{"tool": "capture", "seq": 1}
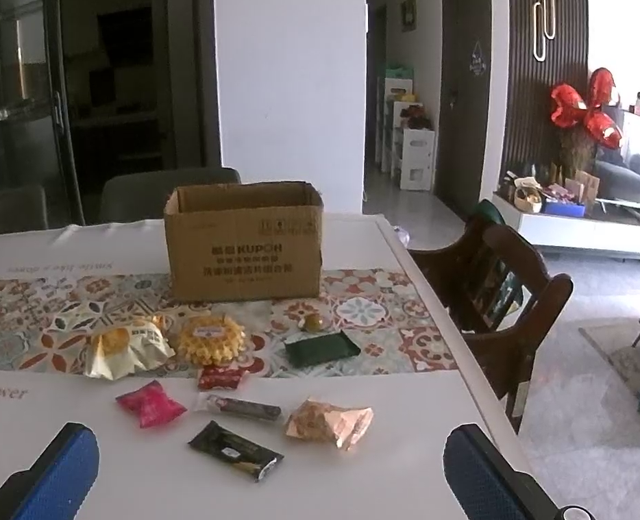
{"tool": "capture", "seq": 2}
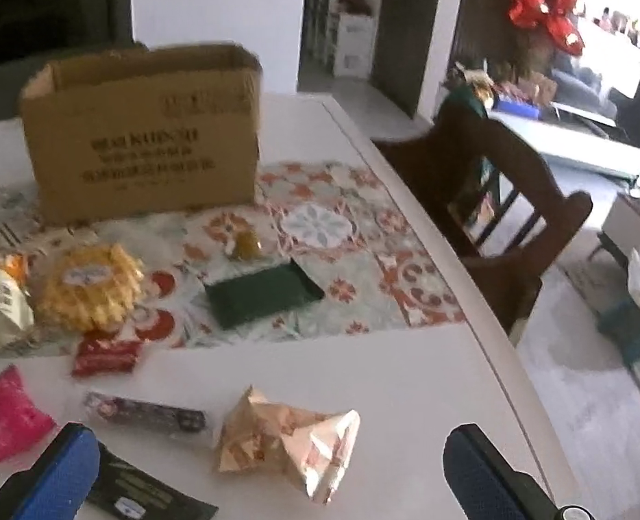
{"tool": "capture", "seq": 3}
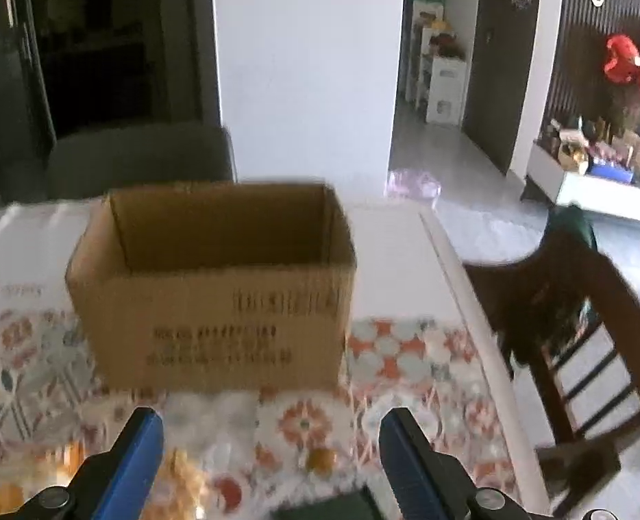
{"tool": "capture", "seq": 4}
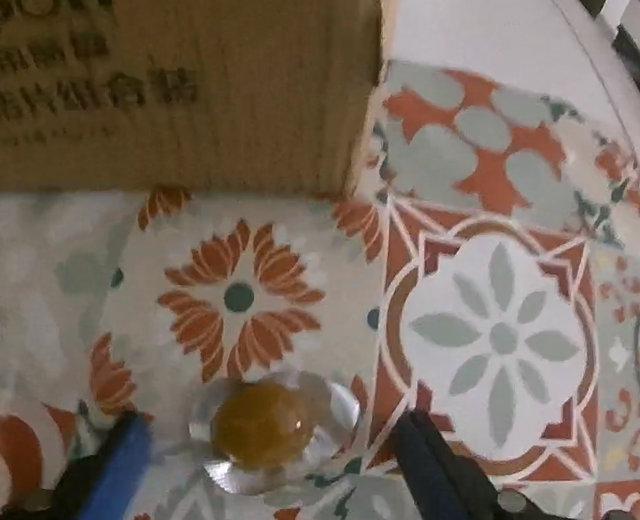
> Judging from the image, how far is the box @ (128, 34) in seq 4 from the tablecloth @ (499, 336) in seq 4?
14.2 centimetres
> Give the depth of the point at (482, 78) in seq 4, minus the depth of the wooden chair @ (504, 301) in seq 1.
-57.6 centimetres
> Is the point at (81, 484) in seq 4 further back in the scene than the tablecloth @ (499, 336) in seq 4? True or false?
false
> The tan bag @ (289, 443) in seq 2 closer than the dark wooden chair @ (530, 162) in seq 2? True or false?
true
